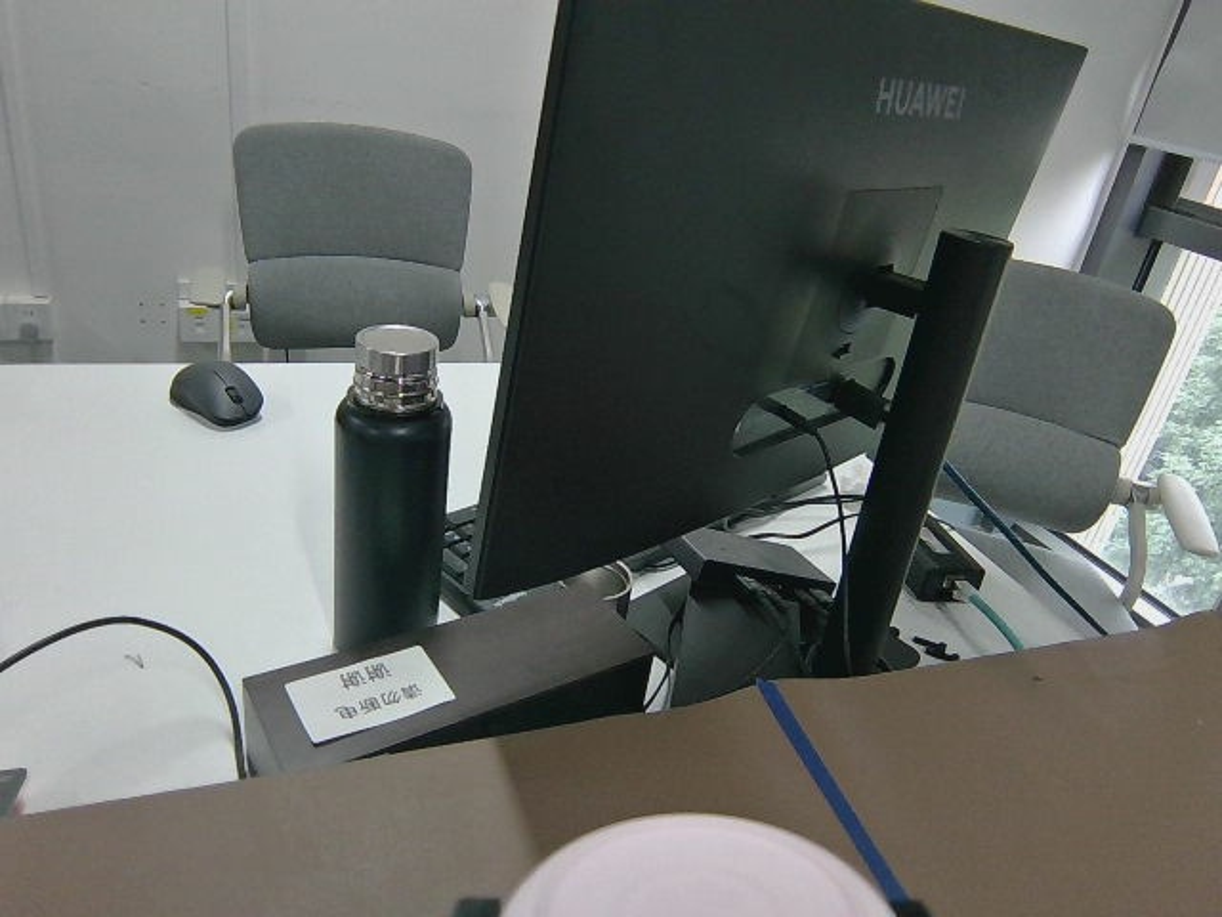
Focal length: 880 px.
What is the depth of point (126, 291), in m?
2.024
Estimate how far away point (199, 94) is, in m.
1.891
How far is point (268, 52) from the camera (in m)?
1.902
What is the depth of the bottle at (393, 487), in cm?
53.6
